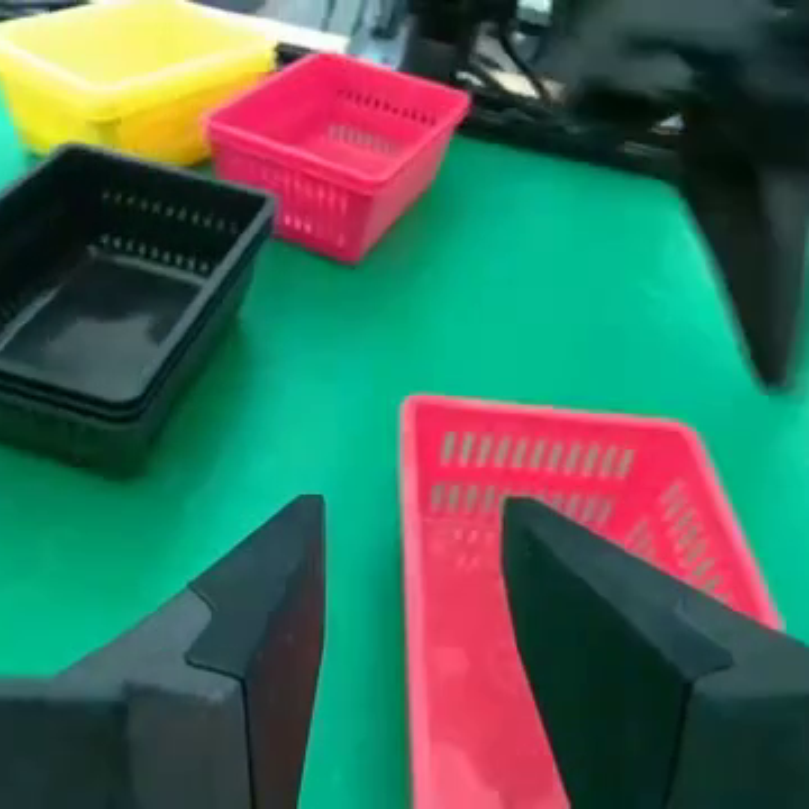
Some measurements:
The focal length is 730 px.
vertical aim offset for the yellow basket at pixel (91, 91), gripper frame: 8.6 centimetres up
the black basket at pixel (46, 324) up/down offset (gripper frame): 2.4 centimetres down
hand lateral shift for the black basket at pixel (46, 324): 15.4 centimetres to the left
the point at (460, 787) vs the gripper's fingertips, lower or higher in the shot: lower
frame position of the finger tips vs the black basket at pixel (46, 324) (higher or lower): lower
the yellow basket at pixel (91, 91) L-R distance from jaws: 15.0 centimetres to the left
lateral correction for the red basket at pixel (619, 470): right
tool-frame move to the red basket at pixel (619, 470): 9.0 centimetres to the right, then 5.5 centimetres down, then 14.7 centimetres forward
